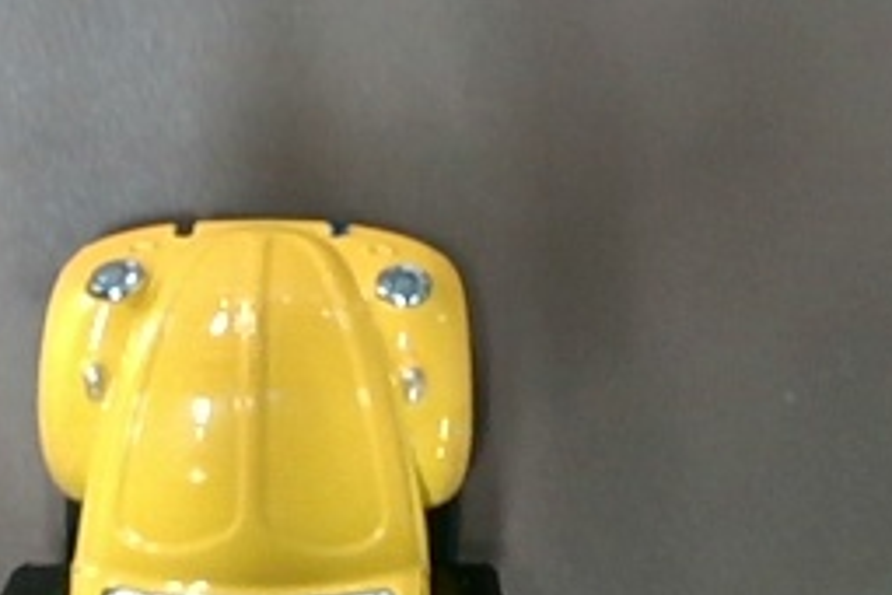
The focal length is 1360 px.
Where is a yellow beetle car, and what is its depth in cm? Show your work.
Pixel: (250, 379)
Endpoints: (71, 584), (428, 584)
Span in pixels = 428 - 71 = 357 px
True span ≈ 3.6 cm
Depth = focal length · true span / span in pixels = 1360 · 3.6 / 357 = 13.7 cm
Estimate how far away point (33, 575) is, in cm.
15.7
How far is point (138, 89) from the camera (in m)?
0.155
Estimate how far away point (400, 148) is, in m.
0.155
